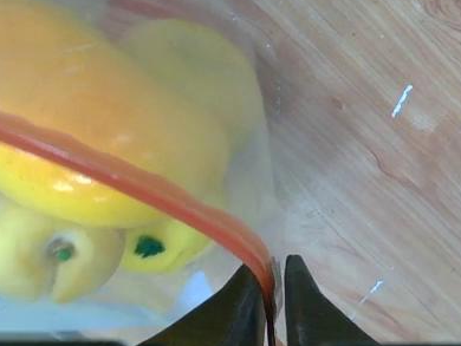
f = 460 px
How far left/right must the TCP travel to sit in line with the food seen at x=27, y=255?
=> 9.7 cm to the left.
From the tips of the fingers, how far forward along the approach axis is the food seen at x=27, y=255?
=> Approximately 1.8 cm.
